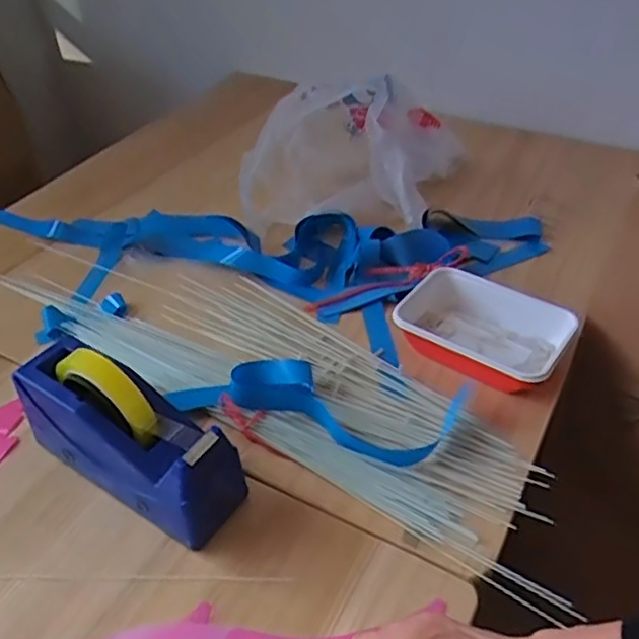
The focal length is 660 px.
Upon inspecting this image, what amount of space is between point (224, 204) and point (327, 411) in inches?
29.65

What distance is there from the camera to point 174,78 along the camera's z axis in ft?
4.645

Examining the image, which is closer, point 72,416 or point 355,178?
point 72,416

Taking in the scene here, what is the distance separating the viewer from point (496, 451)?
0.597 meters

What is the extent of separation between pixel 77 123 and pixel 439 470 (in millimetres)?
1451

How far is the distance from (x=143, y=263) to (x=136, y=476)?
0.379m

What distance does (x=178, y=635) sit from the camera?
49.1 centimetres

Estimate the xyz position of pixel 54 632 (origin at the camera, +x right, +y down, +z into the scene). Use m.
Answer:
(-0.199, 0.235, 0.495)

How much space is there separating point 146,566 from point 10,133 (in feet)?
3.482

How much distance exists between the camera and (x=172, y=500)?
1.664 feet

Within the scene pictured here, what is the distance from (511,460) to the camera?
59.0 centimetres

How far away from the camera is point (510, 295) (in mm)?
720

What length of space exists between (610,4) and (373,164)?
379 millimetres

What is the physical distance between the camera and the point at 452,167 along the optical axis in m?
0.968

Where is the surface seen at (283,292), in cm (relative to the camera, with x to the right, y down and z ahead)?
(-4.3, -3.2, 79.4)

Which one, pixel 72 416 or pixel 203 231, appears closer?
pixel 72 416

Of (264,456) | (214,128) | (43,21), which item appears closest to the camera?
(264,456)

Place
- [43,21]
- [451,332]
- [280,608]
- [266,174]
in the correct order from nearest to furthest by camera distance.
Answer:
[280,608] < [451,332] < [266,174] < [43,21]

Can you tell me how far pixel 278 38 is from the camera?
40.92 inches

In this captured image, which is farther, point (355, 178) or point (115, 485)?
point (355, 178)

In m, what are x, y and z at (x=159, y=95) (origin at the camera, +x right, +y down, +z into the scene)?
(-0.362, -0.507, 1.497)

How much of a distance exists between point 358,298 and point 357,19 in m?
0.374

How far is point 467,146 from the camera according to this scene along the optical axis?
975mm
